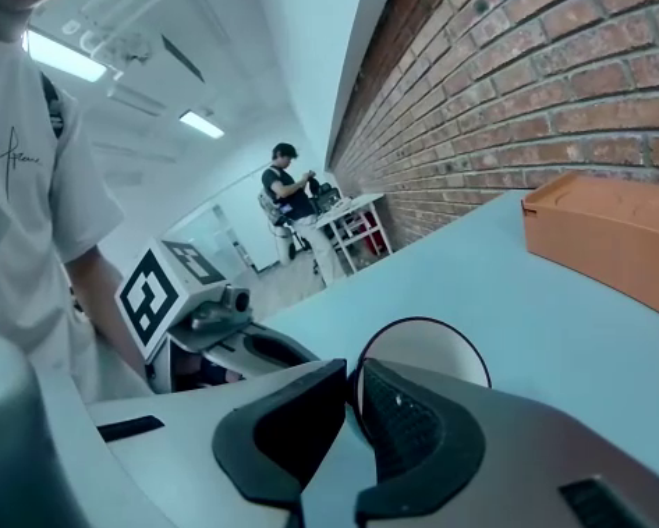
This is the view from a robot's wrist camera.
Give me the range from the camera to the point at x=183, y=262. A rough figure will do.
15 centimetres
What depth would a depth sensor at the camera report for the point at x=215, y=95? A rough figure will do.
239 centimetres
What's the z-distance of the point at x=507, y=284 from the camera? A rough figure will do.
20 centimetres
